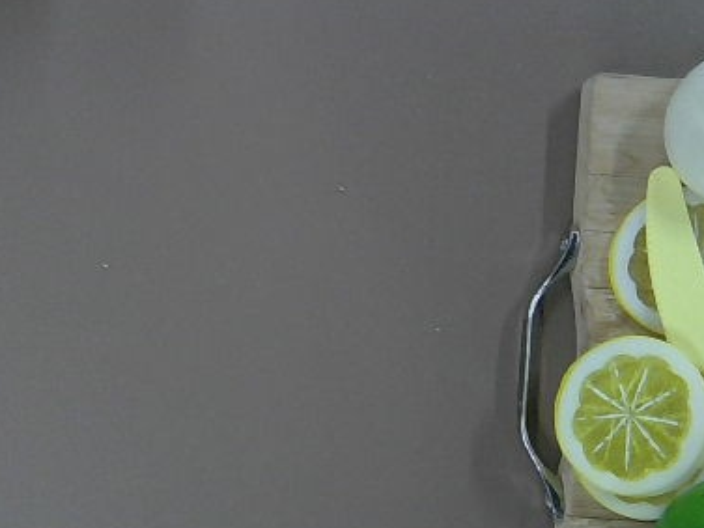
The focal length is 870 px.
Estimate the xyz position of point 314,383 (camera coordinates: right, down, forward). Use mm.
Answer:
(-15, 49, 356)

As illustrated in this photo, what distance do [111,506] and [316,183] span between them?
0.16 m

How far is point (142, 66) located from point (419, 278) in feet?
0.47

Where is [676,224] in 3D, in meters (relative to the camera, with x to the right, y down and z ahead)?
(0.124, -0.015, 0.343)

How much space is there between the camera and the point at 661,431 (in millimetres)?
333

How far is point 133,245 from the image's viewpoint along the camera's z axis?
35.3cm

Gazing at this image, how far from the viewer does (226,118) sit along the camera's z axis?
357 mm

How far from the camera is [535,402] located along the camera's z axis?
14.23 inches

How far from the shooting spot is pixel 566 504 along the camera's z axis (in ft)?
1.14

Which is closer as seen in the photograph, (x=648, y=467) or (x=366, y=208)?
(x=648, y=467)

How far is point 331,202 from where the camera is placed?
359mm

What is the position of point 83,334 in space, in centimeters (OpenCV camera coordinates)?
(-11.0, 2.9, 35.1)

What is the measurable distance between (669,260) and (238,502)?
7.69 inches

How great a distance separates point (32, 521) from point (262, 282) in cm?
13.6

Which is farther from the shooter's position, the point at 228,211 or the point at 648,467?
the point at 228,211

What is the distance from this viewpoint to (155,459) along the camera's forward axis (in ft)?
1.15

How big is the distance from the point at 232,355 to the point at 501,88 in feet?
0.51

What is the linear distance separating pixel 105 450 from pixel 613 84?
25.2cm

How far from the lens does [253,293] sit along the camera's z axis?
35.6cm

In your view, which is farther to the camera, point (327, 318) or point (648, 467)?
point (327, 318)

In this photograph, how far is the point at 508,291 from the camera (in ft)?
1.19
